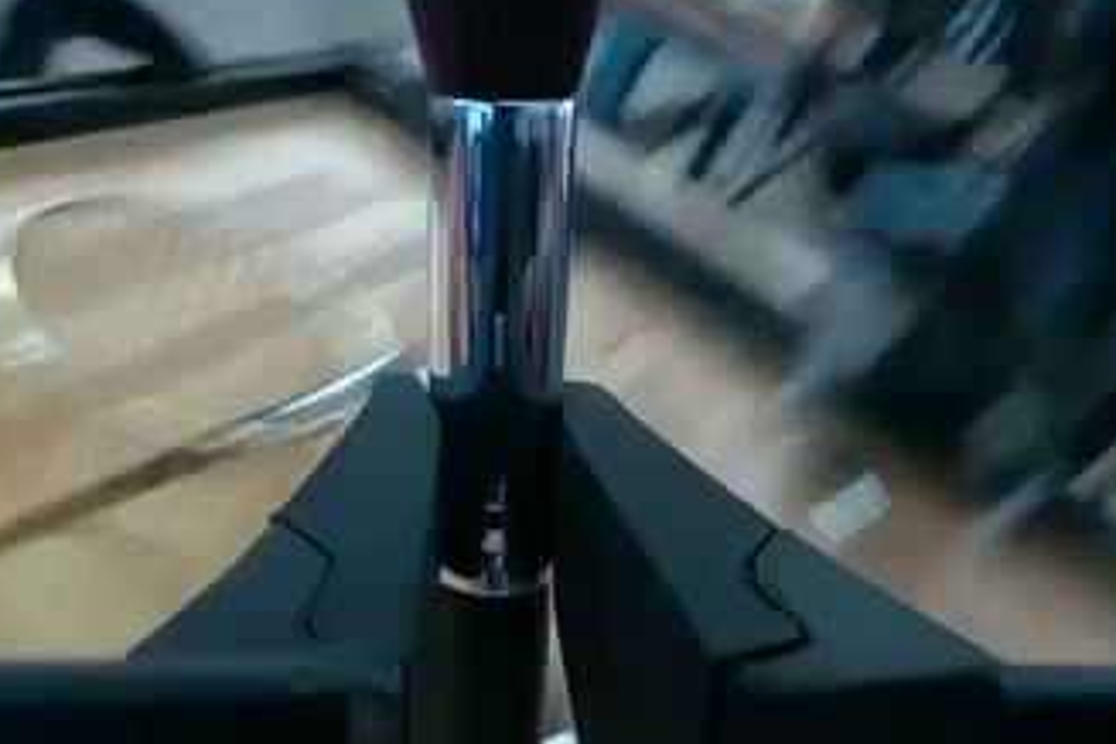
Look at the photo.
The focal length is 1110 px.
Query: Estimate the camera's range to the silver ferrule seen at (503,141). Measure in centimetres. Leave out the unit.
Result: 9.0
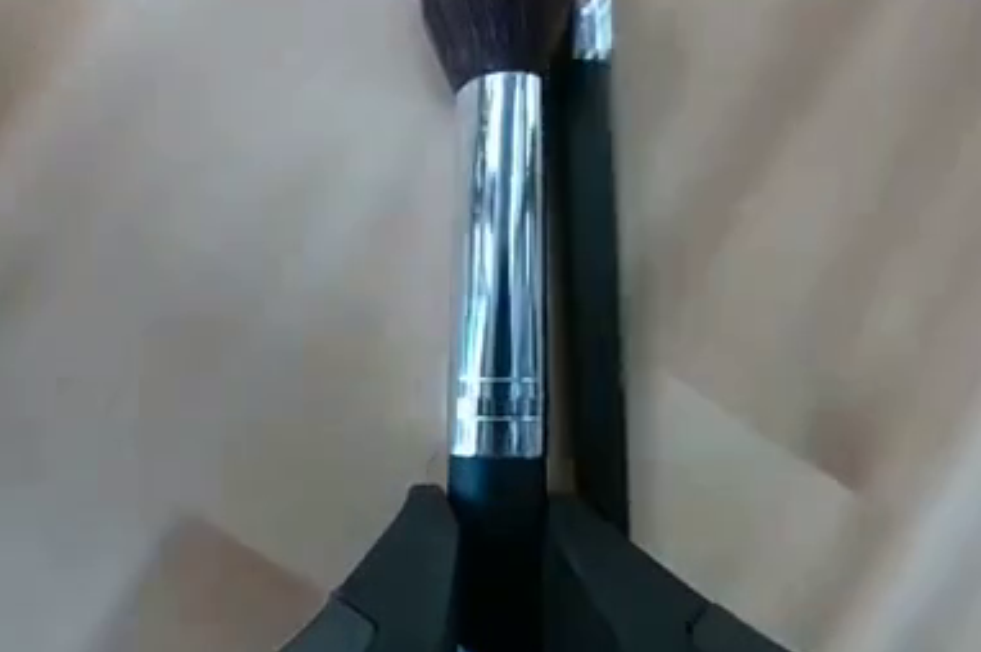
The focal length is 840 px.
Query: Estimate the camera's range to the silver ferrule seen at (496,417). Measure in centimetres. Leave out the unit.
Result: 9.5
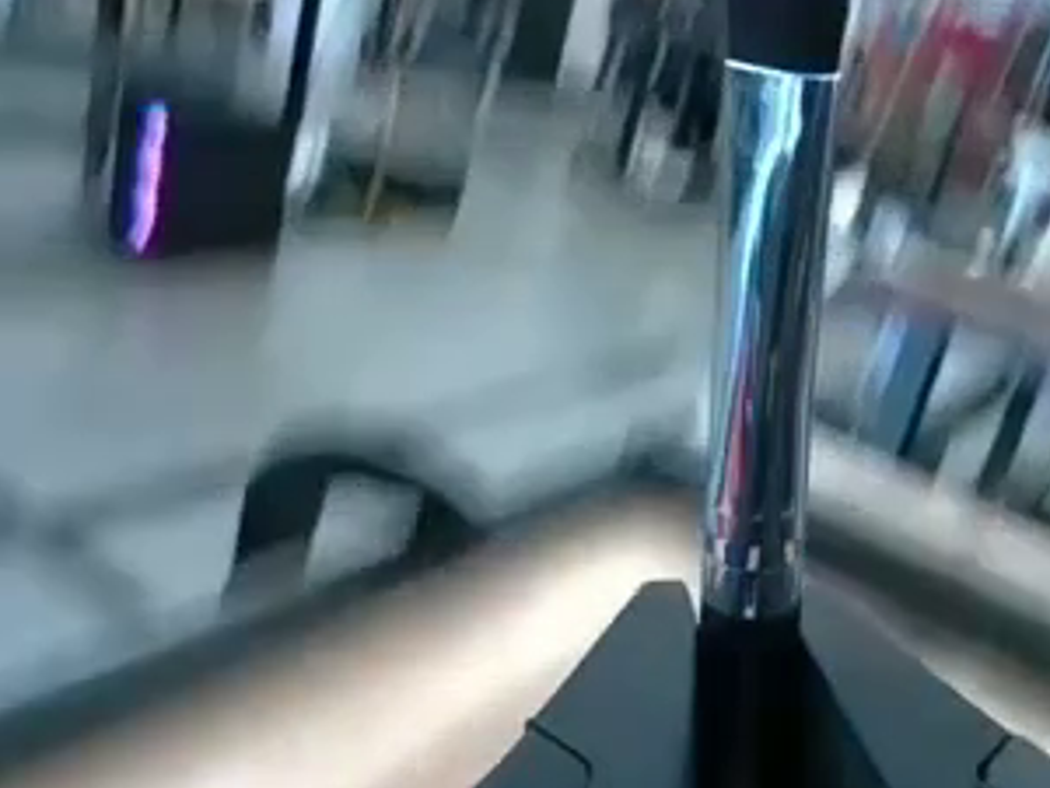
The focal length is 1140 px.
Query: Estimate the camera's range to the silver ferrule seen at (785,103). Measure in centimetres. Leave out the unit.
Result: 7.7
